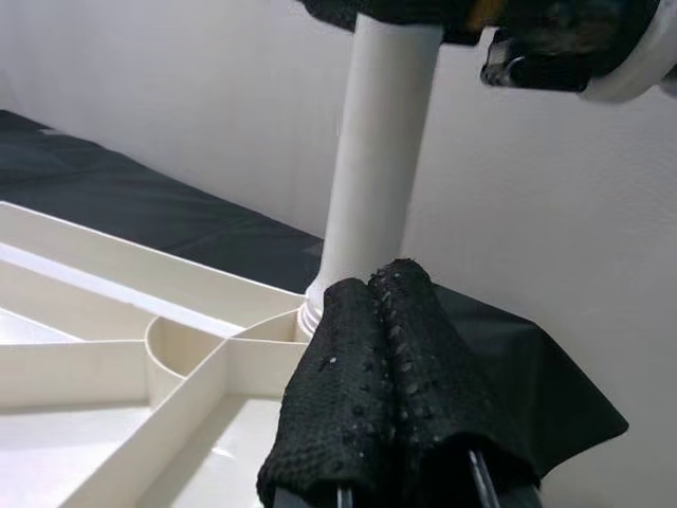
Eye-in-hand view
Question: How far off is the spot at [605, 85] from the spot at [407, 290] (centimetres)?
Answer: 15.0 cm

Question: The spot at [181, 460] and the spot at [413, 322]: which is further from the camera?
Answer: The spot at [181, 460]

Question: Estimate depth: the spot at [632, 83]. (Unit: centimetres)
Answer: 16.7 cm

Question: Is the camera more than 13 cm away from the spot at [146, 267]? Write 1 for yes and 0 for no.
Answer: 1

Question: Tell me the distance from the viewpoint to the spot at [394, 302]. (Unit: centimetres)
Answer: 7.9 cm

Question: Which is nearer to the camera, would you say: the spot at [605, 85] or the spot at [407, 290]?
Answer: The spot at [407, 290]

